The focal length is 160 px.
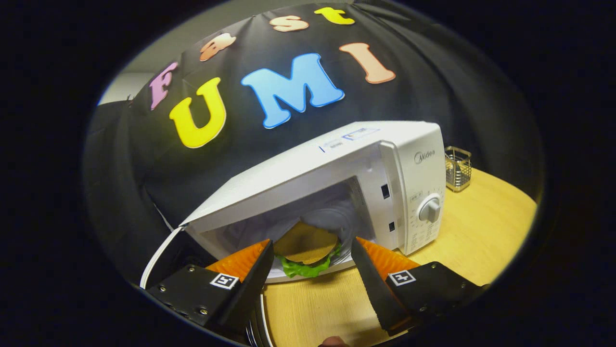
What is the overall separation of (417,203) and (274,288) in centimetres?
31.8

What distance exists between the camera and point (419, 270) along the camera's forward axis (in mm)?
64

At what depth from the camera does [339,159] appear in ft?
0.479

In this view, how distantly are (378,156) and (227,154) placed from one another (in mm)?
593

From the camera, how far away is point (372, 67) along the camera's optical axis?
455 millimetres

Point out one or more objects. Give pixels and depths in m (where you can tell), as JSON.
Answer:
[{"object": "wire holder", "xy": [457, 168]}, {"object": "glass tray", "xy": [337, 227]}, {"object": "burger", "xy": [306, 246]}, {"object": "open microwave", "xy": [366, 158], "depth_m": 0.148}]

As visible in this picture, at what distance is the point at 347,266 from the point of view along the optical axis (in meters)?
0.237

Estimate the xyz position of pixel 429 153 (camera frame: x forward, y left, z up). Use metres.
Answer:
(0.132, -0.125, 0.031)

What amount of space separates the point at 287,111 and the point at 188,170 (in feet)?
1.754

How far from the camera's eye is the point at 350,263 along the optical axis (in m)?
0.234

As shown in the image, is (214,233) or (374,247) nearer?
(374,247)

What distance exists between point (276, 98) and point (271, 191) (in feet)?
1.687

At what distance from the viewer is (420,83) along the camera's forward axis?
432 millimetres

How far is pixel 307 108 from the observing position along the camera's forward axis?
0.530 m

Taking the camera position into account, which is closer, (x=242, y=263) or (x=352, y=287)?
(x=242, y=263)

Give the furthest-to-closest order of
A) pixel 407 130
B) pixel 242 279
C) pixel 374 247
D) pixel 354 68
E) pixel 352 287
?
pixel 354 68, pixel 352 287, pixel 407 130, pixel 374 247, pixel 242 279

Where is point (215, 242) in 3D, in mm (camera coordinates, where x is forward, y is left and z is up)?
(201, 157, -118)

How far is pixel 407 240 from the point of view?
0.625 ft
